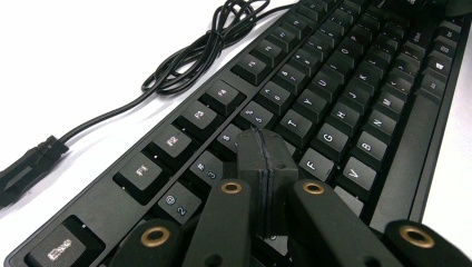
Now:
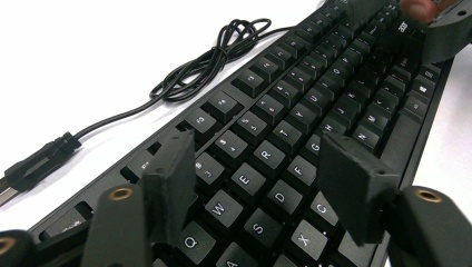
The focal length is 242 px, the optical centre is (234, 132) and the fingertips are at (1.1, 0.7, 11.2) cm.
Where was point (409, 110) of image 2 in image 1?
[425, 90]
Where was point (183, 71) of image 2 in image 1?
[176, 60]
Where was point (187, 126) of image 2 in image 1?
[185, 122]
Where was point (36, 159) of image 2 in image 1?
[17, 169]
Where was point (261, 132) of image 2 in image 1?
[267, 124]
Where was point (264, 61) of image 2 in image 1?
[265, 44]
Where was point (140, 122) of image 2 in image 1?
[133, 120]
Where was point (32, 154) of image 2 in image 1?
[13, 163]
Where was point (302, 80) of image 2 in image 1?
[308, 63]
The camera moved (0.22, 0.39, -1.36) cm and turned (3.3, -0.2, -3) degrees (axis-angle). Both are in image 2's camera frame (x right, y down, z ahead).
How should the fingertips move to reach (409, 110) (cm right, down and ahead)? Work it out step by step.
Same point in image 1: (425, 90)
Lens distortion: small
With the camera's turn undone = (425, 90) rotated by (-3.3, 0.2, 3) degrees = (427, 114)
Disparity in x = 427 - 409 = 18 px
Pixels from centre = 427 - 234 = 193 px
Depth = (focal length * move right - pixels from centre * move ahead) / disparity = (242 * 0.22 - 193 * (-1.36)) / 18 = (53.24 - (-262.48)) / 18 = 315.72 / 18 = 17.5 cm
Right of the camera = (x - centre x) * depth / focal length = (409 - 234) * 17.5 / 242 = 12.7 cm
Down from the camera = (y - centre y) * depth / focal length = (110 - 132) * 17.5 / 242 = -1.6 cm
From the fingertips = (right, down, depth) - fingertips = (12.7, -1.6, 17.5) - (1.1, 0.7, 11.2) = (11.6, -2.3, 6.3) cm
If I closed now, would that point be between the fingertips? no
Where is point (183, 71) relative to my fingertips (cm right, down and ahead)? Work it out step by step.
Same point in image 1: (176, 60)
Lens distortion: small
With the camera's turn undone = (176, 60) rotated by (-3.3, 0.2, 3) degrees = (181, 72)
Disparity in x = 181 - 183 = -2 px, too small to triangulate
Estimated depth: about 16.8 cm
Right of the camera = (x - centre x) * depth / focal length = (183 - 234) * 16.8 / 242 = -3.5 cm
Down from the camera = (y - centre y) * depth / focal length = (71 - 132) * 16.8 / 242 = -4.2 cm
From the fingertips = (right, down, depth) - fingertips = (-3.5, -4.2, 16.8) - (1.1, 0.7, 11.2) = (-4.6, -4.9, 5.6) cm
If I closed now, would that point be between the fingertips? no
